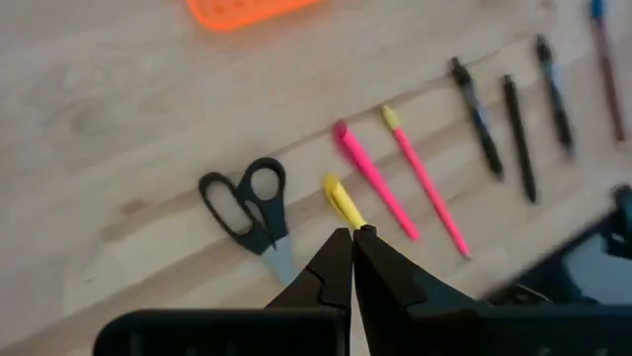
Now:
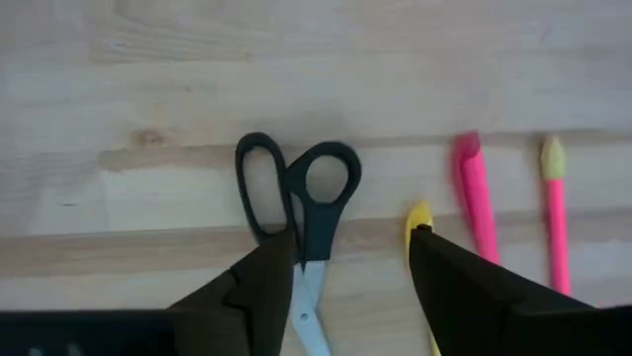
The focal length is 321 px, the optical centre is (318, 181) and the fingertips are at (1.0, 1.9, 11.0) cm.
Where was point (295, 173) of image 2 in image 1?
[243, 188]
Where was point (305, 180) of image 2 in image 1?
[252, 190]
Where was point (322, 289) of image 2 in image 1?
[292, 255]
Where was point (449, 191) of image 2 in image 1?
[342, 159]
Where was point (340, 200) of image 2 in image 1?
[279, 193]
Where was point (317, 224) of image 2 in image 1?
[271, 215]
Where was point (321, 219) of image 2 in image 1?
[272, 210]
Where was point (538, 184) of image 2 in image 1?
[390, 133]
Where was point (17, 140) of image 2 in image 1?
[30, 251]
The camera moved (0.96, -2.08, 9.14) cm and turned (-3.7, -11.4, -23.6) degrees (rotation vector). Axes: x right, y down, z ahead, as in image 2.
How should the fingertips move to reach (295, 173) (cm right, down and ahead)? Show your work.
Same point in image 1: (243, 188)
Lens distortion: small
With the camera's turn undone = (243, 188) rotated by (3.7, 11.4, 23.6) degrees = (314, 151)
Disparity in y = 151 - 173 = -22 px
Pixels from centre = 151 - 181 = -30 px
Depth = (focal length * move down - pixels from centre * move ahead) / disparity = (321 * (-2.08) - (-30) * 9.14) / (-22) = (-667.68 - (-274.2)) / (-22) = -393.48 / (-22) = 17.9 cm
Right of the camera = (x - centre x) * depth / focal length = (295 - 318) * 17.9 / 321 = -1.3 cm
Down from the camera = (y - centre y) * depth / focal length = (173 - 181) * 17.9 / 321 = -0.4 cm
From the fingertips = (right, down, depth) - fingertips = (-1.3, -0.4, 17.9) - (1.0, 1.9, 11.0) = (-2.3, -2.3, 6.9) cm
If I closed now, would that point be between the fingertips? no
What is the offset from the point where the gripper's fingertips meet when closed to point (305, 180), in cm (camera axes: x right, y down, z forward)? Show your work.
Same point in image 1: (252, 190)
Lens distortion: small
With the camera's turn undone = (252, 190) rotated by (3.7, 11.4, 23.6) degrees = (321, 156)
Disparity in y = 156 - 180 = -24 px
Pixels from centre = 156 - 181 = -25 px
Depth = (focal length * move down - pixels from centre * move ahead) / disparity = (321 * (-2.08) - (-25) * 9.14) / (-24) = (-667.68 - (-228.5)) / (-24) = -439.18 / (-24) = 18.3 cm
Right of the camera = (x - centre x) * depth / focal length = (305 - 318) * 18.3 / 321 = -0.7 cm
Down from the camera = (y - centre y) * depth / focal length = (180 - 181) * 18.3 / 321 = -0.1 cm
From the fingertips = (right, down, depth) - fingertips = (-0.7, -0.1, 18.3) - (1.0, 1.9, 11.0) = (-1.7, -2.0, 7.3) cm
If I closed now, would that point be between the fingertips? no
